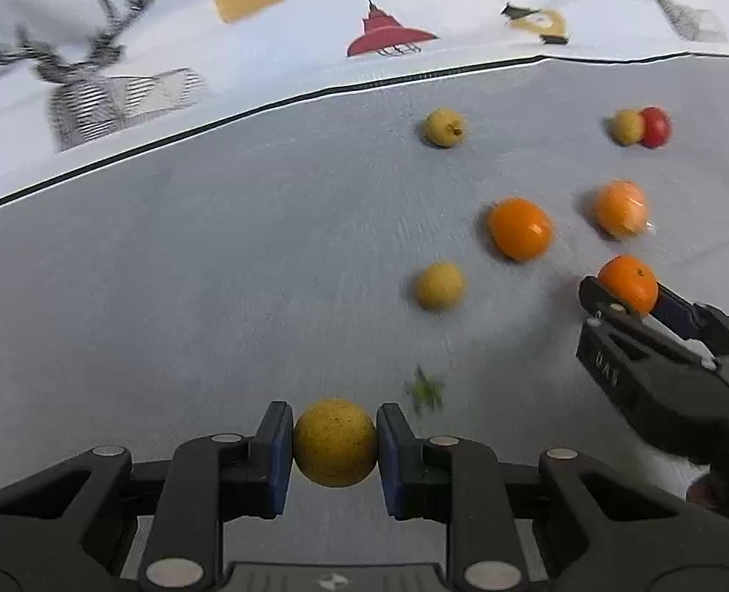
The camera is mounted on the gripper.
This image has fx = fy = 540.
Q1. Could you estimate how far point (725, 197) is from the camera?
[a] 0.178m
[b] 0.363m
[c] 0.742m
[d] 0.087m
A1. b

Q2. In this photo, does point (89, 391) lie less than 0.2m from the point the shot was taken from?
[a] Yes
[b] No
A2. b

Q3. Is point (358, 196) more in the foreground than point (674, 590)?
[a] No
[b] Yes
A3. a

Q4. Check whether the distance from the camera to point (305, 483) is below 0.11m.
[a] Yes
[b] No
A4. b

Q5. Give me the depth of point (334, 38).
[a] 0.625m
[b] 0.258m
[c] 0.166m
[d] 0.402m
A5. d

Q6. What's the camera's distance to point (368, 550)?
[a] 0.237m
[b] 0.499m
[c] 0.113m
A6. a

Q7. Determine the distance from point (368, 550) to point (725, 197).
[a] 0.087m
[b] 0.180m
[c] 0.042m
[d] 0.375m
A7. d

